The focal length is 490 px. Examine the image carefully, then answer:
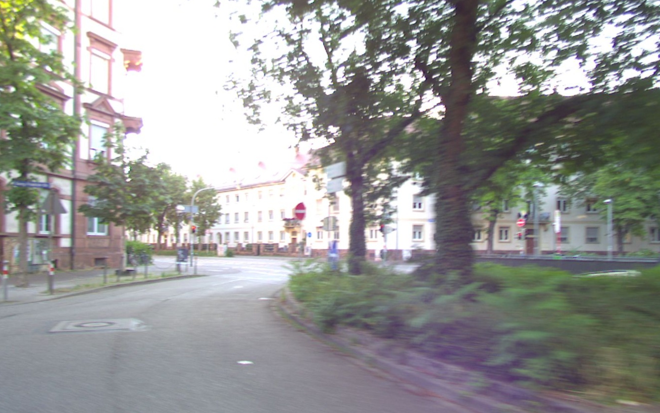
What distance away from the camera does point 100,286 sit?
658 inches

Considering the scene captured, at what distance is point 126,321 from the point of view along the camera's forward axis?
9.61 meters

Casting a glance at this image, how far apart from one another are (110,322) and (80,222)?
1761cm

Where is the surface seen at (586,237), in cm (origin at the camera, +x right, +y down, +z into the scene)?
(2700, 319, 5142)

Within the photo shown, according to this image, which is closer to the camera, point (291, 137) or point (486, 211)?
point (291, 137)

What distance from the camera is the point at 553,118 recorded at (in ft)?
29.7

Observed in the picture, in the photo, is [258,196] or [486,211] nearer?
[486,211]

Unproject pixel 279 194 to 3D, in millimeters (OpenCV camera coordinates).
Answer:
(-7208, -1593, 70791)

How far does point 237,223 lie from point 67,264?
54.3 meters

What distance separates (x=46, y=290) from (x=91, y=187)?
24.8ft

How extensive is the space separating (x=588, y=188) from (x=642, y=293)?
43482 mm

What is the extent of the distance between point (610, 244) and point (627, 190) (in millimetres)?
14865

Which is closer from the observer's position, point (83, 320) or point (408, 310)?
point (408, 310)

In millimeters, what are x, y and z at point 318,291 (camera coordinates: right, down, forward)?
(-262, 1830, 10821)

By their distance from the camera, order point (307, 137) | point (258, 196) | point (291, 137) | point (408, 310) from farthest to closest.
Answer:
point (258, 196), point (307, 137), point (291, 137), point (408, 310)

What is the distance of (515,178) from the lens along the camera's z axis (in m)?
11.7

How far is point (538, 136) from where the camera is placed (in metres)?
8.47

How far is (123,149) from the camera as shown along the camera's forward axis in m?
23.2

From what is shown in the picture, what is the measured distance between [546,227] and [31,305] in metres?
49.0

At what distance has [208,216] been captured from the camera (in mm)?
65721

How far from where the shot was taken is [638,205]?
115 feet

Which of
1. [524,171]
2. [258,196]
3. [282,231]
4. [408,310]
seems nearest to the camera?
[408,310]

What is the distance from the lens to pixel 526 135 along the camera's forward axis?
8.83 metres
